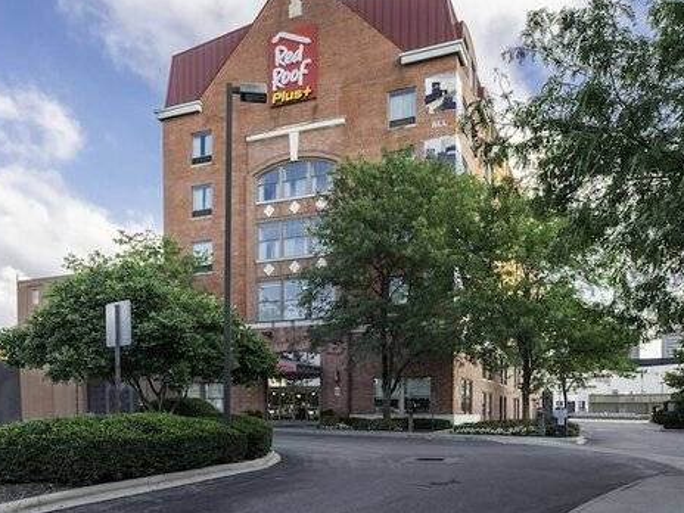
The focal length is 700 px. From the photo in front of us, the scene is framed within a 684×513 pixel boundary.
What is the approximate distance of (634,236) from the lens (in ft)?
23.0

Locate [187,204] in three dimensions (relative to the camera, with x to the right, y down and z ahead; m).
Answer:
(-10.28, -3.46, 45.64)

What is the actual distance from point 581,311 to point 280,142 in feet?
67.4

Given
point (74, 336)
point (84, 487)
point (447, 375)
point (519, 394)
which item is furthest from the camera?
point (519, 394)

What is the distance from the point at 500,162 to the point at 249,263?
3478 cm

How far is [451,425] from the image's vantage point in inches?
1371

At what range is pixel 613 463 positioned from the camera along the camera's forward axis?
1731 cm

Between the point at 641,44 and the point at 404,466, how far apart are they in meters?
9.38

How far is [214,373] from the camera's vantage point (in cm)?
2128

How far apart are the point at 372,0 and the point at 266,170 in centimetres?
1200

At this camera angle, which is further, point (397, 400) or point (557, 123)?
point (397, 400)

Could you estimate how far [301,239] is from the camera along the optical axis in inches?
1637

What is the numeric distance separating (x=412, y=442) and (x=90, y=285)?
1195 cm

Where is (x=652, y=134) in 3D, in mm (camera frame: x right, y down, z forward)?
(2951, -1157, 7026)

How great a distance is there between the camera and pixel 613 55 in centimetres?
869

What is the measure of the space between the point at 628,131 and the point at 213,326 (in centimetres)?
1557

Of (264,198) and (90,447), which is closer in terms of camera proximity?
(90,447)

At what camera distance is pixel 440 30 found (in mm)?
40223

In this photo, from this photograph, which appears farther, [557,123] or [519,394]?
[519,394]

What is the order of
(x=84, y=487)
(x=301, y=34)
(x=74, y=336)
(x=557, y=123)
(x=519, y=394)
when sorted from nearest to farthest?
(x=557, y=123) → (x=84, y=487) → (x=74, y=336) → (x=301, y=34) → (x=519, y=394)

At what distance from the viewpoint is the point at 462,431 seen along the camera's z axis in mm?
32701

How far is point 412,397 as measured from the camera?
3789cm

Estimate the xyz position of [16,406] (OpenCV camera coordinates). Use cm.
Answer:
(-2300, 1059, 4705)
